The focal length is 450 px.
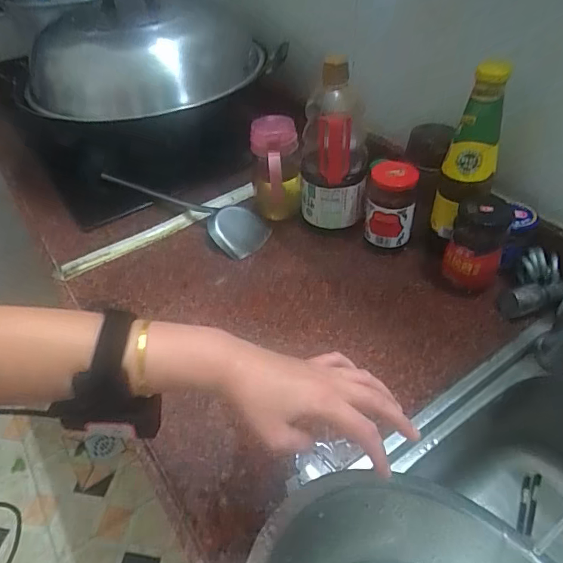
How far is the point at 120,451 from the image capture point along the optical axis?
1330 millimetres

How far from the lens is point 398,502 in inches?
16.09

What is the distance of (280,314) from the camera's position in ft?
2.09

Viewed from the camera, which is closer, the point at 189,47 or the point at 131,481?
the point at 189,47

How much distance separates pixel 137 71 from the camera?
2.389 feet

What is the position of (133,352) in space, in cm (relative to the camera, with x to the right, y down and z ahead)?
(-10.4, 5.0, 31.8)

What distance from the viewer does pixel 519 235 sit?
619mm

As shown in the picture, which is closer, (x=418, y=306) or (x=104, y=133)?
(x=418, y=306)

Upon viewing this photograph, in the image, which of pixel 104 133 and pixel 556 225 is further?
pixel 104 133

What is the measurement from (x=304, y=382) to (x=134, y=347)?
0.403 ft

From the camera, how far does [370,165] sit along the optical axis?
0.68 meters

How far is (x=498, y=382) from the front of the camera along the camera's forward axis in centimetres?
54.6

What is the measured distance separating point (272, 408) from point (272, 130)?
19.79 inches

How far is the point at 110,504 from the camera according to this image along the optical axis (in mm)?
1259

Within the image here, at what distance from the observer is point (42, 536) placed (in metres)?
1.21

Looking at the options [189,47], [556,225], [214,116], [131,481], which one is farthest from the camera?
[131,481]

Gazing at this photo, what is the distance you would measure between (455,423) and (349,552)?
0.20 m

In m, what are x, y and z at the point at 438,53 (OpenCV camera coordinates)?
(0.256, -0.372, 0.738)

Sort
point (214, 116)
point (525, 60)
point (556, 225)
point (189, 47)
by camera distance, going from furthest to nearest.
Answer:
point (214, 116)
point (189, 47)
point (556, 225)
point (525, 60)

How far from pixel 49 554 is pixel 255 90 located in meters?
1.26

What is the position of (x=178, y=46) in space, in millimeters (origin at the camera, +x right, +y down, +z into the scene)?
(-157, -357, 688)

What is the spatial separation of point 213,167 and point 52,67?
1.146ft

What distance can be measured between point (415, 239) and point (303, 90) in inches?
16.52
